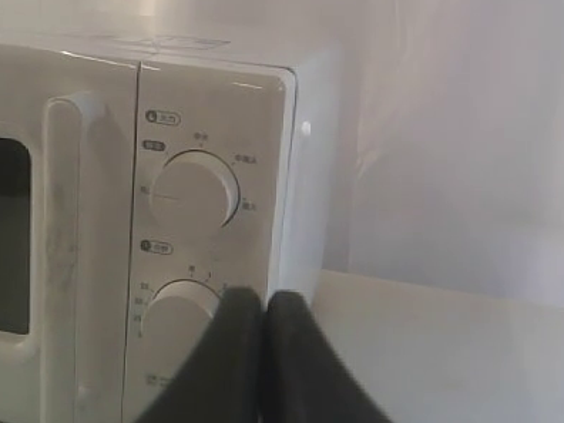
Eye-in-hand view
Q: I'd like the distance from the camera to pixel (x=549, y=198). Report lengths in cm.
A: The depth of pixel (x=549, y=198) is 75.8 centimeters.
Q: Guess how far the white curtain at (x=493, y=30) is from the lens. Report lengths in cm.
A: The camera sees the white curtain at (x=493, y=30) at a depth of 72.0 centimeters.
Q: Quick one: depth of pixel (x=143, y=380), in cm?
A: From the viewpoint of this photo, pixel (x=143, y=380) is 41.4 centimeters away.
Q: If I'm looking through this camera, how far away is pixel (x=187, y=271), in cm?
A: Pixel (x=187, y=271) is at a depth of 38.9 centimeters.
Q: which one is more distant pixel (x=170, y=279) or pixel (x=418, y=96)
A: Comparing how far pixel (x=170, y=279) and pixel (x=418, y=96) are from the camera, the farther is pixel (x=418, y=96).
Q: Give me the range from the camera to pixel (x=335, y=386). Report lengths in cm.
A: The estimated depth of pixel (x=335, y=386) from the camera is 8.8 centimeters.
Q: From this vantage point, how far off is pixel (x=175, y=201), in cm?
A: Looking through the camera, pixel (x=175, y=201) is about 36.7 centimeters away.
Q: dist the white curtain at (x=493, y=30) to pixel (x=143, y=380), in cm?
A: The segment joining the white curtain at (x=493, y=30) and pixel (x=143, y=380) has a length of 51.3 centimeters.
